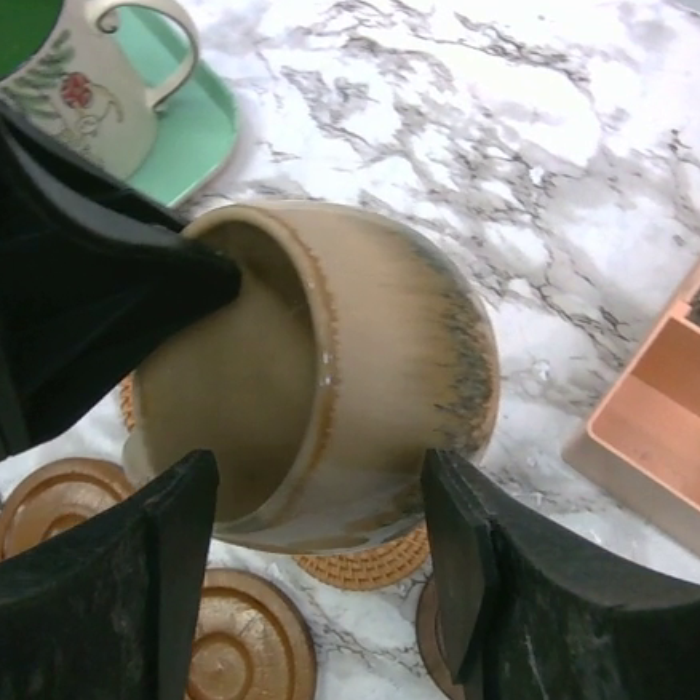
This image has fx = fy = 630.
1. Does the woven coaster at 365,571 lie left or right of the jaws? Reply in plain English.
Compared with the jaws, the woven coaster at 365,571 is off to the right.
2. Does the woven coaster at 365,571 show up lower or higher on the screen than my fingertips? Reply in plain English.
In the image, the woven coaster at 365,571 appears lower than the fingertips.
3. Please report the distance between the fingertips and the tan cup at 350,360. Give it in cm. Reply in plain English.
Right now, the tan cup at 350,360 is 2.7 cm from the gripper tips.
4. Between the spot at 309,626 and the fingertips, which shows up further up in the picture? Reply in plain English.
In the picture, the fingertips appear further up.
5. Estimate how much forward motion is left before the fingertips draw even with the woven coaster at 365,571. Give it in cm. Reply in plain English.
The approach-axis offset between the TCP and the woven coaster at 365,571 is 5.8 cm.
